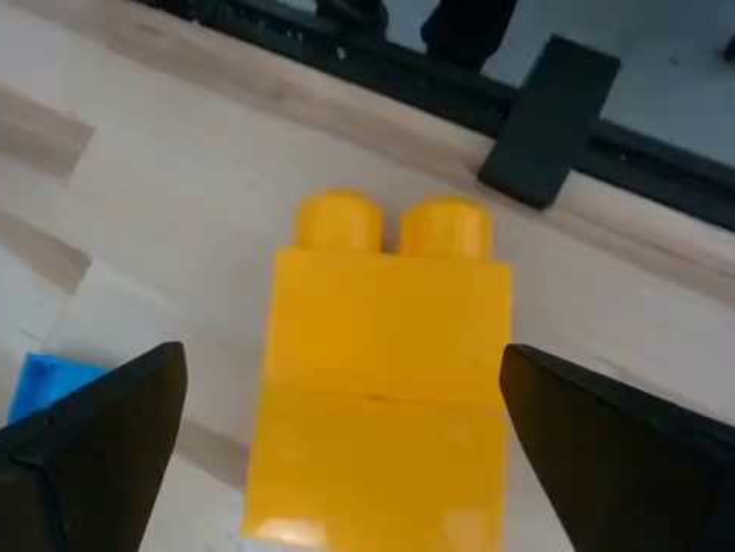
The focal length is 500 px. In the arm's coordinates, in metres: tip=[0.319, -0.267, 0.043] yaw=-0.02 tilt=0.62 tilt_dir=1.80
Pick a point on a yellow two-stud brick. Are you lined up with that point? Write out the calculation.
Yellow two-stud brick: at (382, 390)
Spot straight below the gripper: (359, 374)
Offset right in the picture ~ 0.005 m
Offset up in the picture ~ -0.004 m
Picture right, in the arm's axes = (cos(yaw), sin(yaw)) = (cos(-0.02), sin(-0.02)) = (1.000, -0.020)
Picture up, in the arm's axes = (-sin(yaw), cos(yaw)) = (0.020, 1.000)
Move = offset right * picture right + offset up * picture up = 0.005 * (1.000, -0.020) + (-0.004) * (0.020, 1.000) = (0.005, -0.004) m
New position = tip + move = (0.319, -0.267) + (0.005, -0.004) = (0.324, -0.271) m
Length of the move = sqrt(0.005**2 + (-0.004)**2) = 0.006 m
Lined up (within 0.02 m)? 0.006 < 0.02, so yes
